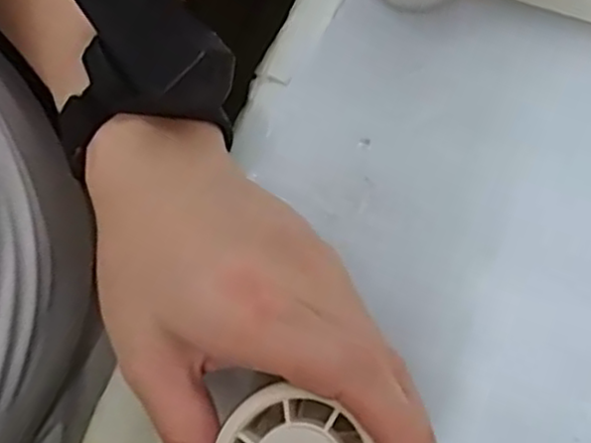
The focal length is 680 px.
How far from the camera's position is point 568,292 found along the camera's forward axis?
29.4 centimetres

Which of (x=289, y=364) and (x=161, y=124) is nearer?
(x=289, y=364)

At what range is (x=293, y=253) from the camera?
0.827 feet

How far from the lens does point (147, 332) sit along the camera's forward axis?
252 millimetres

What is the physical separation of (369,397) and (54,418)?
0.272 meters

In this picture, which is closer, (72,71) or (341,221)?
(341,221)

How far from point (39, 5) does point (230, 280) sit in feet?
0.666

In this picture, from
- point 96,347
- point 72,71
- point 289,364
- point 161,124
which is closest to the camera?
point 289,364

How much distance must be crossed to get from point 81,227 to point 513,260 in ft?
0.713

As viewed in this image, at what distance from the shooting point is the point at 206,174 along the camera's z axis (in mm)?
278

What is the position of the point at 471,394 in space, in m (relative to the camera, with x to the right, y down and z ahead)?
(0.075, 0.073, 0.296)

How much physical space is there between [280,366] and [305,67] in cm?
15.5

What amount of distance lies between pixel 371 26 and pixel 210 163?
0.361 feet

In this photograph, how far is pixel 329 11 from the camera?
336 millimetres

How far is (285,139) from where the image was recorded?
0.321 m

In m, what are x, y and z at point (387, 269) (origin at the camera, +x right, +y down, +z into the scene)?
(0.042, 0.021, 0.308)

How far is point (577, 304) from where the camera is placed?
293mm

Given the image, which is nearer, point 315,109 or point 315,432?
point 315,432

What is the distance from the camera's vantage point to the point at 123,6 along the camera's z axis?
0.887ft

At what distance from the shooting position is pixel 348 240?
0.311 m

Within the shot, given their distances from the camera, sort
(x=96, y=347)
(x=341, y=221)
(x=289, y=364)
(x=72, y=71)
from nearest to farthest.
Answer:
(x=289, y=364), (x=341, y=221), (x=72, y=71), (x=96, y=347)

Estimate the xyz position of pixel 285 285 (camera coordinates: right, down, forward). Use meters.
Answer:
(-0.002, 0.021, 0.239)
